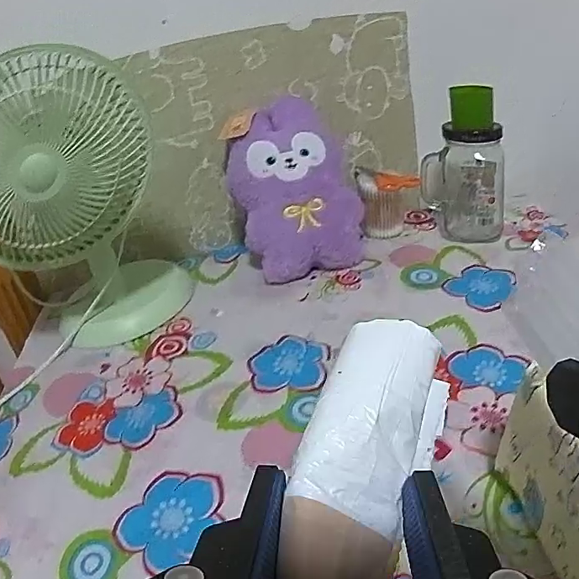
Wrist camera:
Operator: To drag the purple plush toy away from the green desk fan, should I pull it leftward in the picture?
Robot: no
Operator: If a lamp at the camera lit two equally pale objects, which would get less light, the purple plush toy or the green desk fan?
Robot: the purple plush toy
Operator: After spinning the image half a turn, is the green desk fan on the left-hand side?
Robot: no
